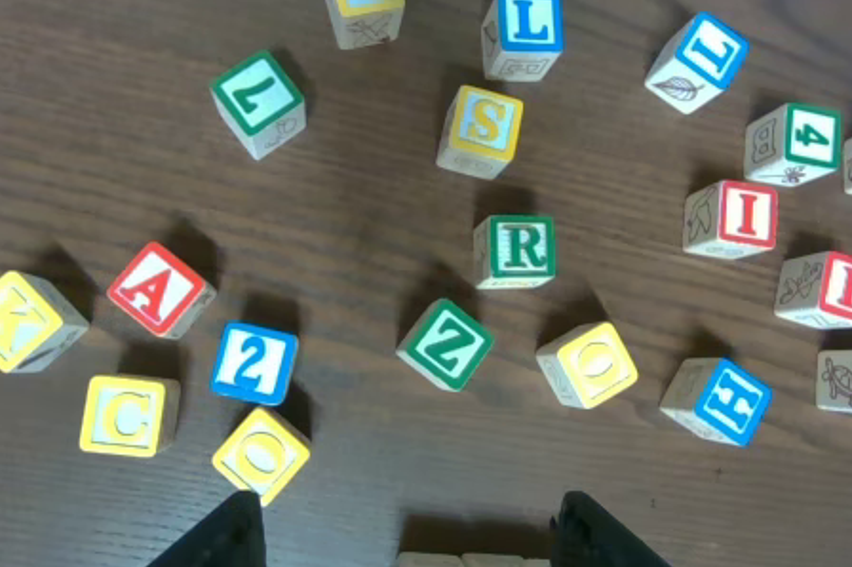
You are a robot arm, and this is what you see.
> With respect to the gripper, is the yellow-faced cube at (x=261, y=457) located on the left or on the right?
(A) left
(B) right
A
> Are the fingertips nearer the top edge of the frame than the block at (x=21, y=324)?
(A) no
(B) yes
A
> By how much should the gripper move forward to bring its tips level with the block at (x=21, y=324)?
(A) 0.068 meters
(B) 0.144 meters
B
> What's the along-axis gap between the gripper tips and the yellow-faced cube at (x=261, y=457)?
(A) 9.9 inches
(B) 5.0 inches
B
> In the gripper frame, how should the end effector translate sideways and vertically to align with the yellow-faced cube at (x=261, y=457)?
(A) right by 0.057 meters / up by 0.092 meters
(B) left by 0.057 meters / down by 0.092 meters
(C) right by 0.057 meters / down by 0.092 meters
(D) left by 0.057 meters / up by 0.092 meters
B
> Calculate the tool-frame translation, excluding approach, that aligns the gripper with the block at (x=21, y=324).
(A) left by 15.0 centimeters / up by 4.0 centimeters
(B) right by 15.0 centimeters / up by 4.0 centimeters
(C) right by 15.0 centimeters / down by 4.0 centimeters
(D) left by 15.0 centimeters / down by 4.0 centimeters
D
